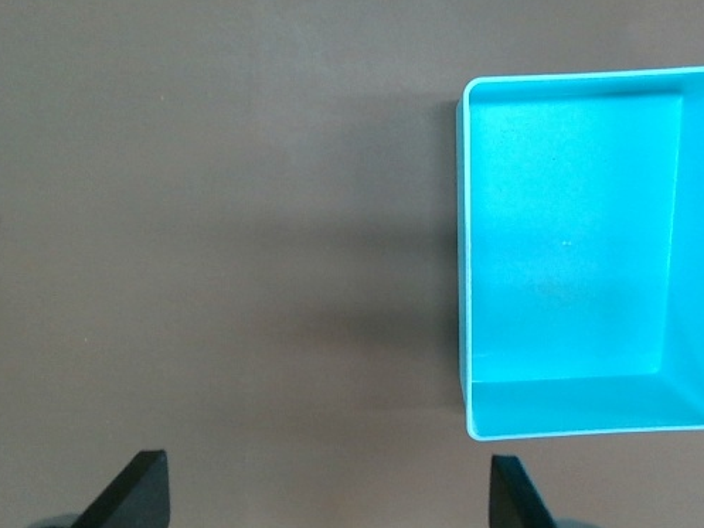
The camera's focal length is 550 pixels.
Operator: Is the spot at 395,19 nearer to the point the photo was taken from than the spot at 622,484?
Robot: yes
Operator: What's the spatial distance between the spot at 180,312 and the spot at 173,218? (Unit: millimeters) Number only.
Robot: 100
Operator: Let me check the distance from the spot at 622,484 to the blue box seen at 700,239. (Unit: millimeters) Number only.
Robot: 300
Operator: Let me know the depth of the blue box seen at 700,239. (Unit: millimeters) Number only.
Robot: 501
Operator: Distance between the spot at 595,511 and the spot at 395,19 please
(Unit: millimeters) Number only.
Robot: 585
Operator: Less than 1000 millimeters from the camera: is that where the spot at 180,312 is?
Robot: yes
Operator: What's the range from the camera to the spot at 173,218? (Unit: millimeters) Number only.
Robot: 565
